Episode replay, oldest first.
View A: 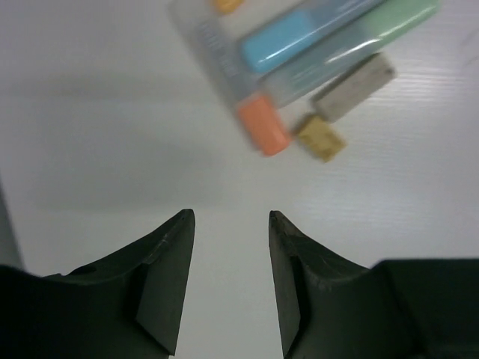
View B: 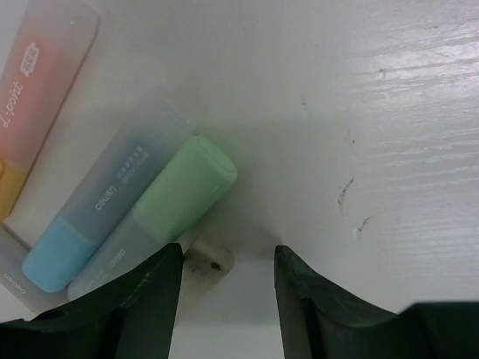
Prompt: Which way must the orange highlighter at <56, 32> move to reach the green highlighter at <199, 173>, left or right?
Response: Right

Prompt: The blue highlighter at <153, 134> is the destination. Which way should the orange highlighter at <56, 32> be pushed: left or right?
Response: Right

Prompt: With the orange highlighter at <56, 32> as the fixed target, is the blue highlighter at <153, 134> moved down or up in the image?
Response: Up

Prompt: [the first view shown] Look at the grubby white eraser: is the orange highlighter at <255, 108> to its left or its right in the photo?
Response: Left

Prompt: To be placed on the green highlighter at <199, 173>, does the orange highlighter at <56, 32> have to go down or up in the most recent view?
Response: Down

